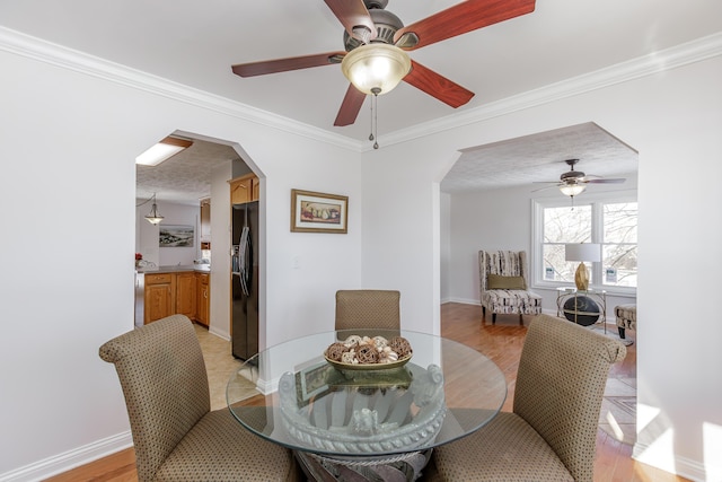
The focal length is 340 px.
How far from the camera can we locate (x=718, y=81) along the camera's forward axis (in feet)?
5.99

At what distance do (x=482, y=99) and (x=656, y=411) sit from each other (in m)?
2.31

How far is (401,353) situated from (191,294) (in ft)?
15.9

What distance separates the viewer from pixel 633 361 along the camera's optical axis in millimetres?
3605

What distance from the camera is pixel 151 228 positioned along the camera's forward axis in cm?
791

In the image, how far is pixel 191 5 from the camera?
155 cm

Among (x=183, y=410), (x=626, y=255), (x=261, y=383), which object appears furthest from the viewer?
(x=626, y=255)

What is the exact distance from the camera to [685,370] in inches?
75.0

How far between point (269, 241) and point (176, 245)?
21.6ft

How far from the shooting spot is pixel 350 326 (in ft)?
8.11

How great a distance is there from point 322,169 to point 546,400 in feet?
8.70

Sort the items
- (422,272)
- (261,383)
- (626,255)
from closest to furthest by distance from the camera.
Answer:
(261,383)
(422,272)
(626,255)

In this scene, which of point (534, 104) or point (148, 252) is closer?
point (534, 104)

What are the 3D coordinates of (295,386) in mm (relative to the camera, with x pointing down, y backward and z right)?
(665, -1540, -302)

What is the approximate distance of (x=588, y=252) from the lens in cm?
424

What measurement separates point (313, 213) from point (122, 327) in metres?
1.73

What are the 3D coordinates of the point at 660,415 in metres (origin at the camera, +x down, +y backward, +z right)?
(1.02, -1.96, 1.74)

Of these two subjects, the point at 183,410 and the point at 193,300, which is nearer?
the point at 183,410

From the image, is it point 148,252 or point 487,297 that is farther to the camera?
point 148,252

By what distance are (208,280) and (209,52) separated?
3813 mm

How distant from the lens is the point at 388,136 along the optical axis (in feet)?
11.1

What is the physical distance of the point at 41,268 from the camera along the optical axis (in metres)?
1.88

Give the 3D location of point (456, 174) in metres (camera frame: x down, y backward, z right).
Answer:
(-1.00, -5.05, 1.43)
